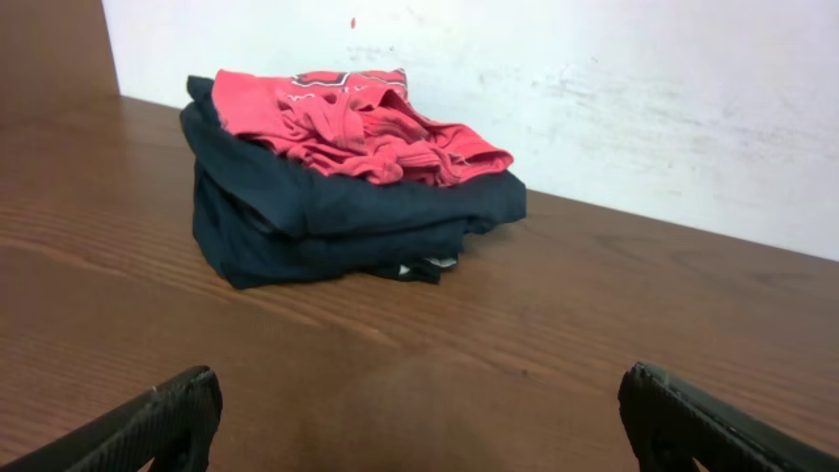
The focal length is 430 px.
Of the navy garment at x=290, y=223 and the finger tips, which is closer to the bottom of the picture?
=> The finger tips.
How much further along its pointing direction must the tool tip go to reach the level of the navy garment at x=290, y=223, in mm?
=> 197mm.
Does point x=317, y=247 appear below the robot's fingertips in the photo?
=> No.
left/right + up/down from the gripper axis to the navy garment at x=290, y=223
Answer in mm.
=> Left by 91mm / down by 49mm.
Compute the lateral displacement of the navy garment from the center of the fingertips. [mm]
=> Left by 91mm.
